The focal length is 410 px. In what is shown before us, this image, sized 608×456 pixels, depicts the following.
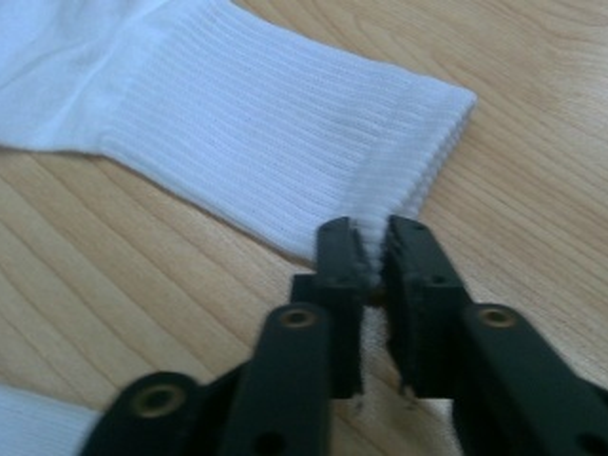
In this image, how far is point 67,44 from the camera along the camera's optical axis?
0.156m

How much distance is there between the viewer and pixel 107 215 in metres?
0.130

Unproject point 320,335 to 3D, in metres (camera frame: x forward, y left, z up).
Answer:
(0.063, -0.003, -0.016)

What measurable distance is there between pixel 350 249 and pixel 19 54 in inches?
5.89

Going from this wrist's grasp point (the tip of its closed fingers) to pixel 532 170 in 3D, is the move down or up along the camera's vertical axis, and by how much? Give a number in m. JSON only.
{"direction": "up", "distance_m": 0.024}

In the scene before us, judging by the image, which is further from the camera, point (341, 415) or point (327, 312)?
point (341, 415)

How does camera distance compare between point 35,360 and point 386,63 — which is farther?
point 386,63

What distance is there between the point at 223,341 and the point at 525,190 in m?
0.097

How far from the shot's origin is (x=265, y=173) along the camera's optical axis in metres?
0.113

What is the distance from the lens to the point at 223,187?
0.420ft

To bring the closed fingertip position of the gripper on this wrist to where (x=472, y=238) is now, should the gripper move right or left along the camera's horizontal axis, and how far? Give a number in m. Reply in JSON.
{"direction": "right", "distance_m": 0.031}

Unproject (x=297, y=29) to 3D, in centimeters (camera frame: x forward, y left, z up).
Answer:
(15.4, 0.2, 7.4)

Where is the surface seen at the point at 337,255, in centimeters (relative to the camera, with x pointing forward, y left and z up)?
(8.2, -0.7, -0.6)

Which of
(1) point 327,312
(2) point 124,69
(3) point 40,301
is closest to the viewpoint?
(1) point 327,312

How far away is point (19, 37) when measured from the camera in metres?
0.160

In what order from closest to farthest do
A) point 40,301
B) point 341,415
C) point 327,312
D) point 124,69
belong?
point 327,312
point 341,415
point 40,301
point 124,69

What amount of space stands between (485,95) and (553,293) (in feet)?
0.224

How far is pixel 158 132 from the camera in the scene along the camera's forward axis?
13.8 centimetres

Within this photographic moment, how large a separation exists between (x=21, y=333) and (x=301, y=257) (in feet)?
0.261

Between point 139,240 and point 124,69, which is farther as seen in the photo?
point 124,69

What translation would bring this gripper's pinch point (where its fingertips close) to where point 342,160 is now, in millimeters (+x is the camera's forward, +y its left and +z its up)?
(0, 6, 25)

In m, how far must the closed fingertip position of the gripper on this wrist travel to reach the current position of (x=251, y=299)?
0.034

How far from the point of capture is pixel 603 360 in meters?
0.098

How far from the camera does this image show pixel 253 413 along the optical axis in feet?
0.164

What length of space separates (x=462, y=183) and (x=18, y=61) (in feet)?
0.528

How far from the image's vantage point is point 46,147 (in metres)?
0.142
